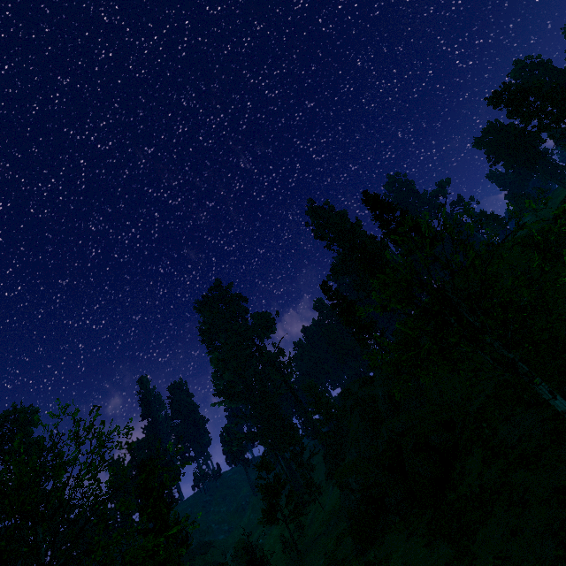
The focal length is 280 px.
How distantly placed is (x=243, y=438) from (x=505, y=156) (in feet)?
328

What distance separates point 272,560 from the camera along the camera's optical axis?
49.5m

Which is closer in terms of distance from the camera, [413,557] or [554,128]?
[413,557]

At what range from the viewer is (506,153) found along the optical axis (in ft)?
233

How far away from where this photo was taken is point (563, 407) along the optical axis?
356 inches

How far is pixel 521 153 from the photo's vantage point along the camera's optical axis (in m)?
70.1

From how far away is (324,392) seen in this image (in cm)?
6106

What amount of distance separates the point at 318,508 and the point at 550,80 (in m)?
114

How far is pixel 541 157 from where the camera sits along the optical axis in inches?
2618

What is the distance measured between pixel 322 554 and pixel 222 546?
6314cm

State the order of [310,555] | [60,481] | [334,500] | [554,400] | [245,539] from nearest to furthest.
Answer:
1. [554,400]
2. [60,481]
3. [310,555]
4. [334,500]
5. [245,539]

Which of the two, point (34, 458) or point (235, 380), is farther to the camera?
point (235, 380)

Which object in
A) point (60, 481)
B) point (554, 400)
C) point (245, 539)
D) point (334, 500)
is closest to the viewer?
point (554, 400)

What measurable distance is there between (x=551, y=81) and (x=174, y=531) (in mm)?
113159

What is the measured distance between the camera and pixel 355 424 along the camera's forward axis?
35.7 metres

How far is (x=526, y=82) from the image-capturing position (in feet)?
144

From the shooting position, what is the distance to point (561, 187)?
2766 inches

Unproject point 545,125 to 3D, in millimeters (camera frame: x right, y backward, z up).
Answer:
(39118, -42219, 23550)

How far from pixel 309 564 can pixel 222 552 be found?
60.9 m

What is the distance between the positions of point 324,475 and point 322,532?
38.7m

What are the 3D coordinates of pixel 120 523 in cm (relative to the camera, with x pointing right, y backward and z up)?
(-4326, -7544, -6400)

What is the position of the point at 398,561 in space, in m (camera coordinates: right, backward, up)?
(6.77, -16.59, -16.31)

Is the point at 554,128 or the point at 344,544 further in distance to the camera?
the point at 554,128
